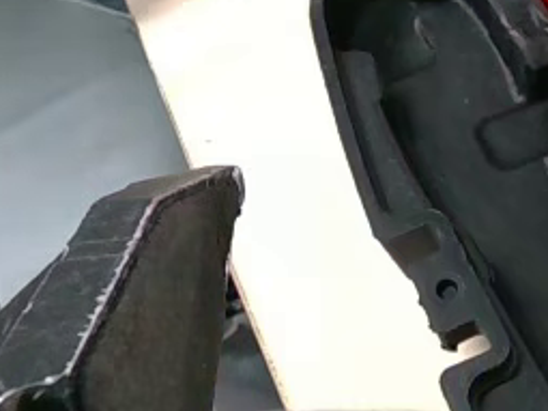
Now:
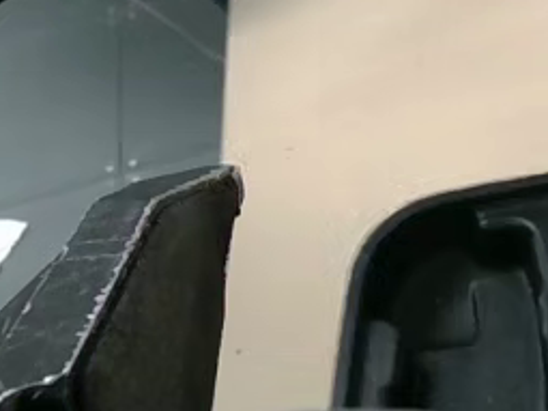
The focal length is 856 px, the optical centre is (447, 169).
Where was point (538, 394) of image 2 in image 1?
[507, 84]
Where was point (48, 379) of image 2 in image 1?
on the gripper
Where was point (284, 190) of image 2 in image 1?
out of view
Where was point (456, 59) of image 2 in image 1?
out of view
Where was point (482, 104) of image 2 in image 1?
out of view
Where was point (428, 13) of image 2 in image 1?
out of view
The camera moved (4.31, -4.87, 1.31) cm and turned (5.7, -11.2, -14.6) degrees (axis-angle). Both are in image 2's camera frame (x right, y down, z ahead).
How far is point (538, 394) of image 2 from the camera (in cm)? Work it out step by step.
In image 1: (507, 84)
Lens distortion: small
Corrected for the turn = (507, 84) rotated by (-5.7, 11.2, 14.6) degrees = (687, 207)
Shift in y = 207 - 394 = -187 px
Pixels from centre = 207 - 169 = 38 px
Depth = (focal length * move down - pixels from centre * move ahead) / shift = (856 * (-4.87) - 38 * 1.31) / (-187) = (-4168.72 - 49.78) / (-187) = -4218.5 / (-187) = 22.6 cm
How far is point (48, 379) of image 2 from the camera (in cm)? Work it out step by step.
In image 1: it moves with the camera, so can't triangulate
Depth by eye ≈ 5.7 cm
